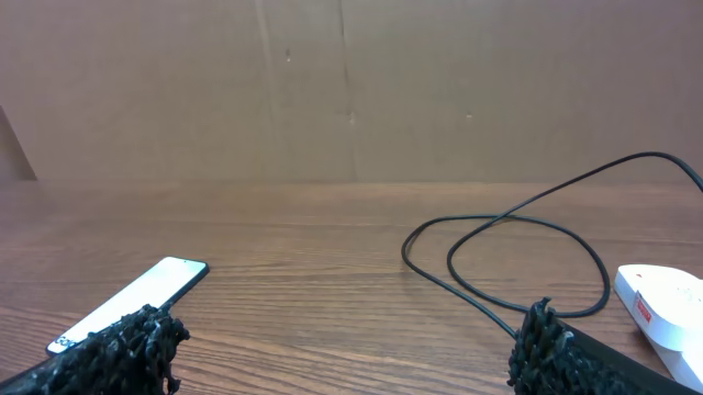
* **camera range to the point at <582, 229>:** 44.6 centimeters.
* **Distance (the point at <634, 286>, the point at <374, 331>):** 22.9 centimeters.
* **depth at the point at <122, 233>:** 57.2 centimeters.
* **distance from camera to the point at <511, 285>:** 36.8 centimeters.
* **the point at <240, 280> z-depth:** 42.7 centimeters.
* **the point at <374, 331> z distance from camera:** 33.4 centimeters.
